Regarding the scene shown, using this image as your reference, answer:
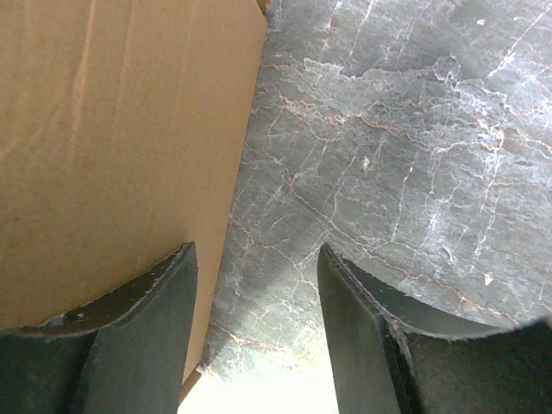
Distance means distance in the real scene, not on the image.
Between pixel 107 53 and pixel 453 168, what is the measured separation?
0.470 ft

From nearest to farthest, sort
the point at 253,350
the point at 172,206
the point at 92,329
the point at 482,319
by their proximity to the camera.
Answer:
the point at 92,329, the point at 172,206, the point at 482,319, the point at 253,350

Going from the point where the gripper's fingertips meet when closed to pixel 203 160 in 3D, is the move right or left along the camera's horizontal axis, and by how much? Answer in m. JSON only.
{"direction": "left", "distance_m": 0.023}

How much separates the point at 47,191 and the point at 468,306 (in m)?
0.168

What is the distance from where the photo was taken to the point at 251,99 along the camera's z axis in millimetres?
196

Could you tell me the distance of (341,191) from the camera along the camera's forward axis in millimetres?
184

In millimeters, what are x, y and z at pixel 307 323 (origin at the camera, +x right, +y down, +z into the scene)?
(16, 60, 193)

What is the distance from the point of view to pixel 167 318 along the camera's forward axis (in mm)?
100

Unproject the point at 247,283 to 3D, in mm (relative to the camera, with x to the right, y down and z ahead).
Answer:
(-16, 42, 204)

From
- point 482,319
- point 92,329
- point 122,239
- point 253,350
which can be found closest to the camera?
point 92,329

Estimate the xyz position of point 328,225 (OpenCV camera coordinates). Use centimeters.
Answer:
(2.6, 0.9, 18.7)

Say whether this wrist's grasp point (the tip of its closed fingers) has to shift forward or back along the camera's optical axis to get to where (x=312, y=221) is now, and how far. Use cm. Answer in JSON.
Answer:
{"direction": "forward", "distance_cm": 4.0}

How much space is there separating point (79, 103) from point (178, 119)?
1.82 inches

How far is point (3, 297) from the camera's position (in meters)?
0.076

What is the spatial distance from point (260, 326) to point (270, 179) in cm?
8.0

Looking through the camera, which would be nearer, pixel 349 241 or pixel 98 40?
pixel 98 40

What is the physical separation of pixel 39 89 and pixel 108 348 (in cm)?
5.3

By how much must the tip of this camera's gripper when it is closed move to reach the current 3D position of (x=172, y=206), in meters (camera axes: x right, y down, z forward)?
(-0.031, -0.017, -0.012)

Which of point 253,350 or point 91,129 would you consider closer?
point 91,129

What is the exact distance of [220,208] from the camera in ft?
0.617

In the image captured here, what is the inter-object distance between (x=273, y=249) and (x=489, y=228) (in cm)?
10.0

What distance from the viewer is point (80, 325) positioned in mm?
68

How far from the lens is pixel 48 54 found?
0.241 feet

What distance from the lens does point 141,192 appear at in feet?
0.379

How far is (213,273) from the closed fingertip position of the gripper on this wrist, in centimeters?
6.1

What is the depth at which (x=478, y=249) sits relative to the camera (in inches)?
6.47

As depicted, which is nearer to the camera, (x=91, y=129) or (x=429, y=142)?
(x=91, y=129)
